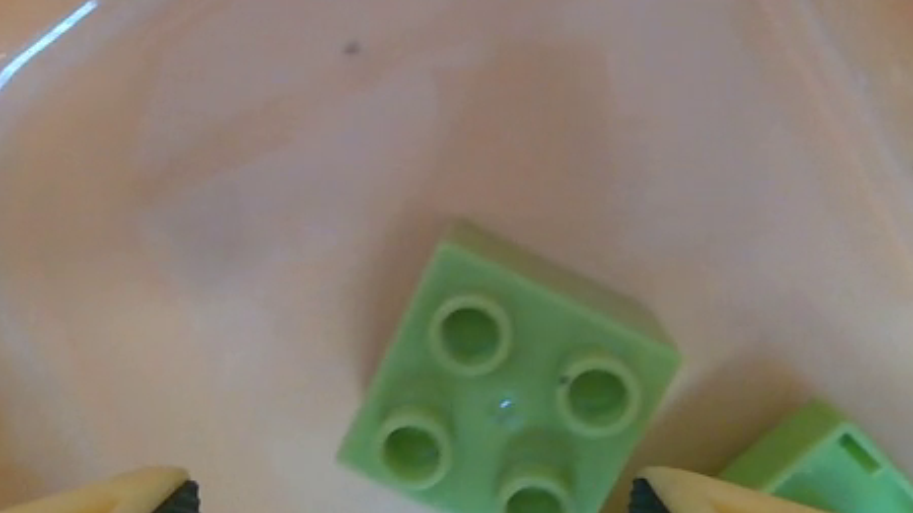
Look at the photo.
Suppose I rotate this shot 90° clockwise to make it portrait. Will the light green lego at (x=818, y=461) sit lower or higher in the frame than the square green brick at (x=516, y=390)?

lower

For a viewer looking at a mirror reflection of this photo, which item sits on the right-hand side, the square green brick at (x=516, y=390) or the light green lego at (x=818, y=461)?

the square green brick

